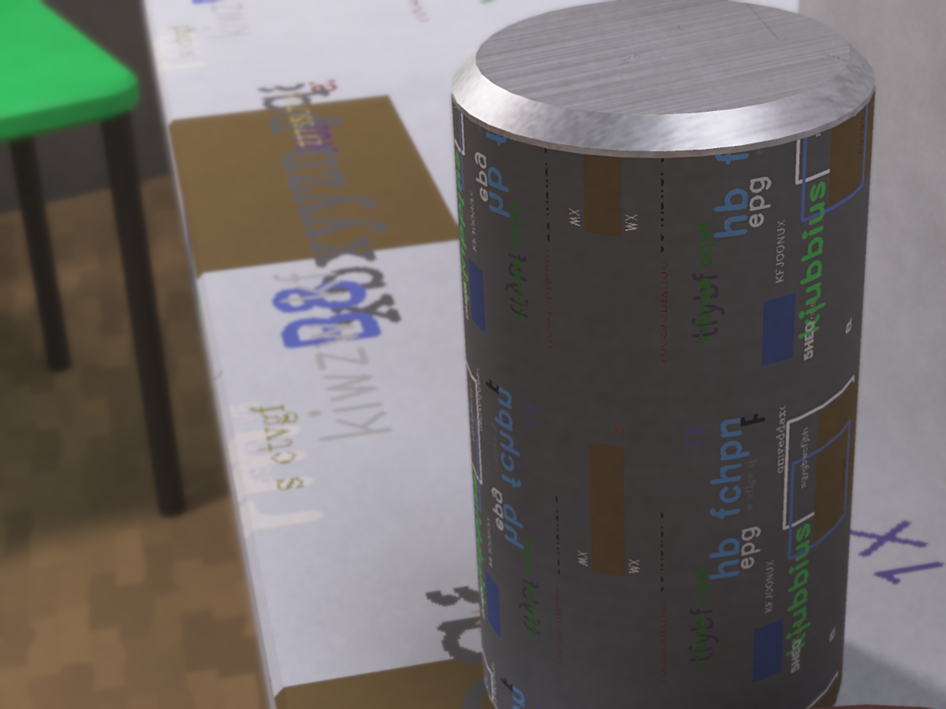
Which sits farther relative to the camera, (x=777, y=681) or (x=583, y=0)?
(x=583, y=0)

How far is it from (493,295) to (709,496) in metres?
0.046

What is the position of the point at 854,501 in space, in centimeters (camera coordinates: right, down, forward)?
(8.2, 3.2, 39.0)

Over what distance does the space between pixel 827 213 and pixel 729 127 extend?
2.3 centimetres

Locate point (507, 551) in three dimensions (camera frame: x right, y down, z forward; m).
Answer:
(0.006, 0.033, 0.303)

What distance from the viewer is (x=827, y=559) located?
11.88 inches

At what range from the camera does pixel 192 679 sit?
1.604 m

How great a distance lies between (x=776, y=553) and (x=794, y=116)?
0.240ft

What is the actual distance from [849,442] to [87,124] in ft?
7.919

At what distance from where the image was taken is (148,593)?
1726 mm

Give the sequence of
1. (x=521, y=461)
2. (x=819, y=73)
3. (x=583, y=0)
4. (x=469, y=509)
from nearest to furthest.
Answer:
(x=819, y=73) → (x=521, y=461) → (x=469, y=509) → (x=583, y=0)

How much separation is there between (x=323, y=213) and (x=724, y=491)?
0.286 meters

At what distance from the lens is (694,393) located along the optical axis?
0.273 metres

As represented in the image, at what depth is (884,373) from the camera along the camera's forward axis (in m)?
0.414

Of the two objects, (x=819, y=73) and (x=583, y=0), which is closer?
(x=819, y=73)

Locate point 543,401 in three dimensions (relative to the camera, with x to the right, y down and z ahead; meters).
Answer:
(0.011, 0.007, 0.282)

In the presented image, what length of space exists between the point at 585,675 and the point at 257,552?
10.5cm

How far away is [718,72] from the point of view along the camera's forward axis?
0.272 m

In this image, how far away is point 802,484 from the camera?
0.288 meters

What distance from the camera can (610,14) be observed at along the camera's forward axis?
0.301 meters

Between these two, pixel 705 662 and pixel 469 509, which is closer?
pixel 705 662

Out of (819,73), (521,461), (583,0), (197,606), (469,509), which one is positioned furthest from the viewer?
(197,606)

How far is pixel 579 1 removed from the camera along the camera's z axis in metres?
0.731
